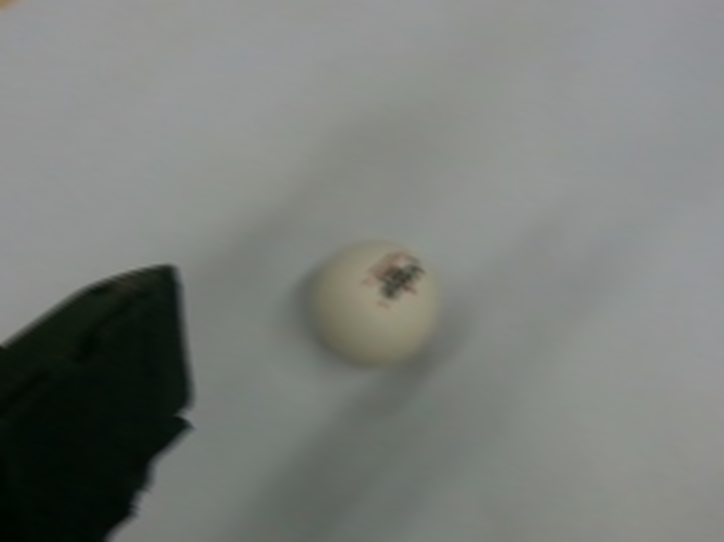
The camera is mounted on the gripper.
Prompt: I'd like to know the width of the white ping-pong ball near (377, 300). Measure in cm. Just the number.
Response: 3.9

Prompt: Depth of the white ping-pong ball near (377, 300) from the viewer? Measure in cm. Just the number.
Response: 17.5

